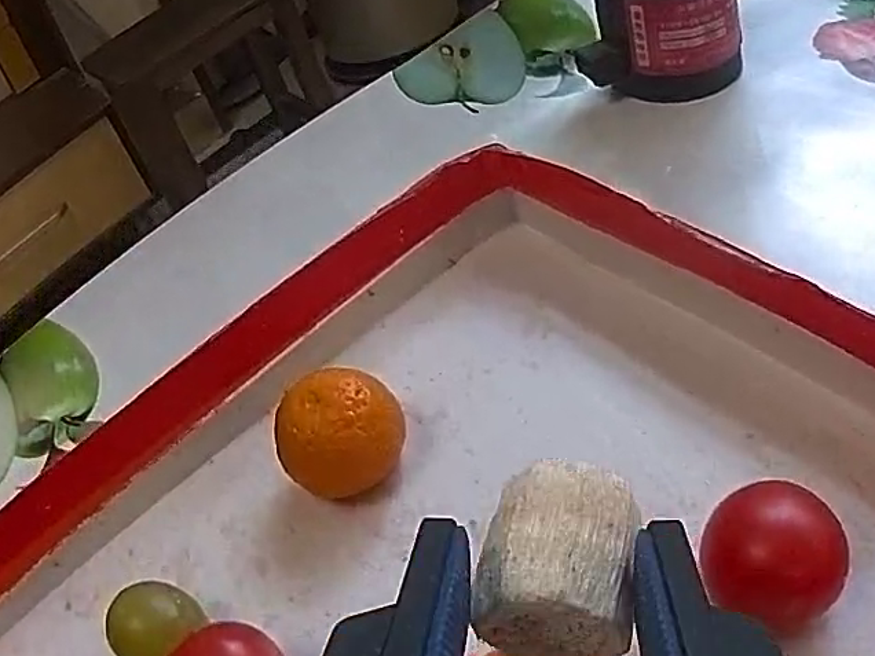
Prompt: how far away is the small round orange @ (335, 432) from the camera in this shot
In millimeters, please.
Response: 211 millimeters.

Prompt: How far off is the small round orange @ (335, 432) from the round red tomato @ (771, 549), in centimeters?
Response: 11.1 centimeters.

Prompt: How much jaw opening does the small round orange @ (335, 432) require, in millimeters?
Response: 35 millimeters.

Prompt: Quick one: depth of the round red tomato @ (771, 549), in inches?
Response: 6.5 inches.

